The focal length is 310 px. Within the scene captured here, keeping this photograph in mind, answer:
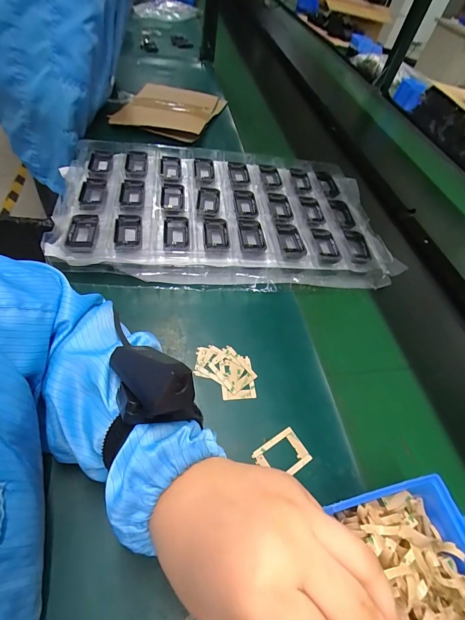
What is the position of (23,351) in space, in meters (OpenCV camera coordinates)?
(-0.158, 0.031, 0.237)

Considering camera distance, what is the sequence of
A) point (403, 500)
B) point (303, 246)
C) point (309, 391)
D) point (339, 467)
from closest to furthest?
point (403, 500), point (339, 467), point (309, 391), point (303, 246)

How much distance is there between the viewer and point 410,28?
0.94 meters

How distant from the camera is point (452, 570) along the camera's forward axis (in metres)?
0.26

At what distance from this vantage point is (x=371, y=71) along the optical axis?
1.13m

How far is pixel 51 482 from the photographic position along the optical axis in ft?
0.97

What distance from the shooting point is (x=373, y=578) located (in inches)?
6.14

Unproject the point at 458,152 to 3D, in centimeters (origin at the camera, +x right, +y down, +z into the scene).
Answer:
(61.3, -42.7, 84.7)

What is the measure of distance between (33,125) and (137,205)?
0.38 meters

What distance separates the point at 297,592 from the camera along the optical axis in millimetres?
140

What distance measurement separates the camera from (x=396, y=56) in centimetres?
100.5

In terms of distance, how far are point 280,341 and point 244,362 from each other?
6.1 centimetres

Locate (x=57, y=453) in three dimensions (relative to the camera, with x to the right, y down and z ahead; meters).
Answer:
(-0.149, 0.122, 0.267)

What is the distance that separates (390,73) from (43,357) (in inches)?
52.76

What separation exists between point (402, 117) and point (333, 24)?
2.424ft

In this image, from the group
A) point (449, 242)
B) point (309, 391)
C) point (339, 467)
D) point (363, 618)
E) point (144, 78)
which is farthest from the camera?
point (449, 242)

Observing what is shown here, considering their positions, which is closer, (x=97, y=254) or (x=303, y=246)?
(x=97, y=254)

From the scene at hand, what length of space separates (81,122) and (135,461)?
0.72m

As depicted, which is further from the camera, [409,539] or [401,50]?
[401,50]

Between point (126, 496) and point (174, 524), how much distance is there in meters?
0.03

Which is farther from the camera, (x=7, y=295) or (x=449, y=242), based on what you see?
(x=449, y=242)

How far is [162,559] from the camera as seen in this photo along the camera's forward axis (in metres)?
0.17

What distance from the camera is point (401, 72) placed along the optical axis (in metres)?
1.20
